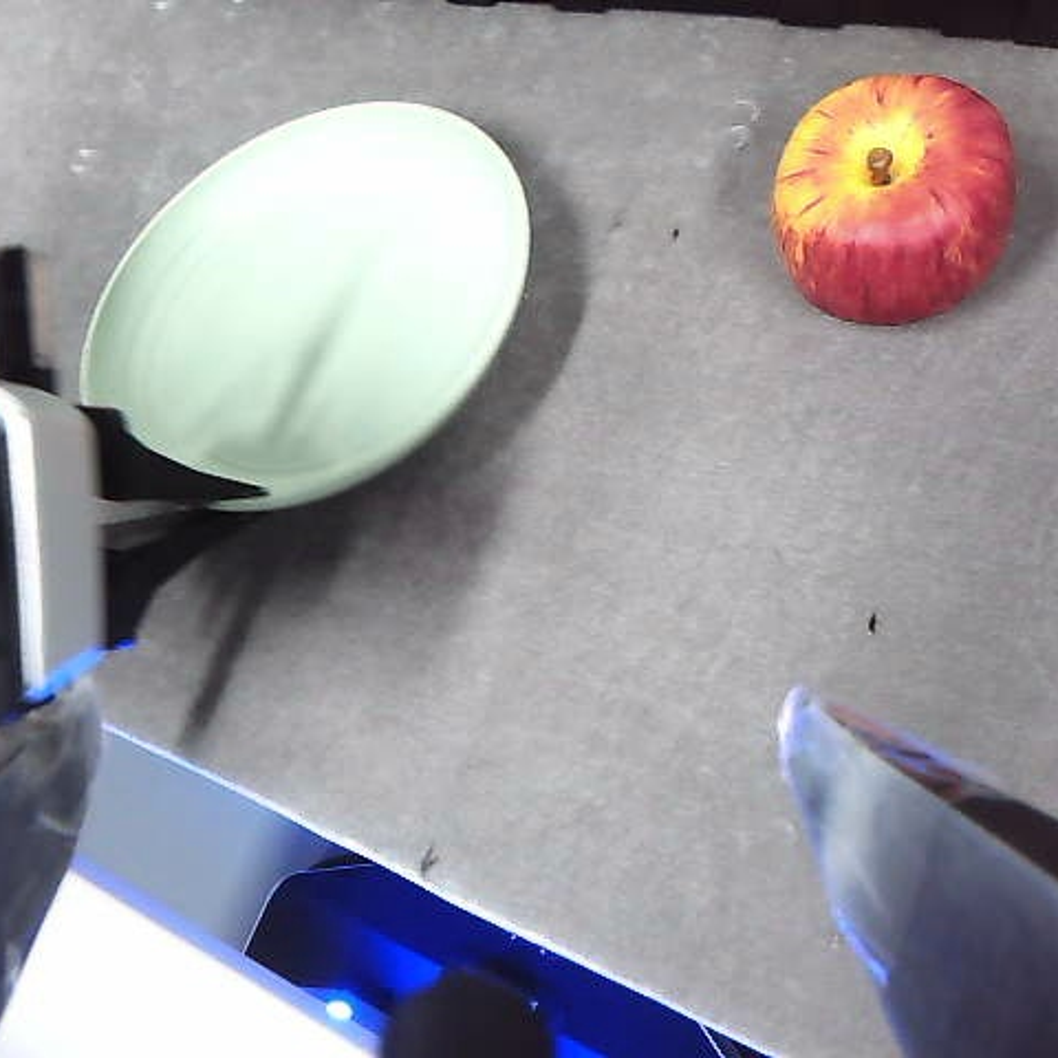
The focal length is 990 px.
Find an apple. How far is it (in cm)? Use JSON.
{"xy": [893, 197], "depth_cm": 28.8}
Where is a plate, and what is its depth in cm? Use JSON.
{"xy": [325, 289], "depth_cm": 43.2}
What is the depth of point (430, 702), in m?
0.350
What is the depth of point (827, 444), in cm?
33.2
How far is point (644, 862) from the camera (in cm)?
30.8
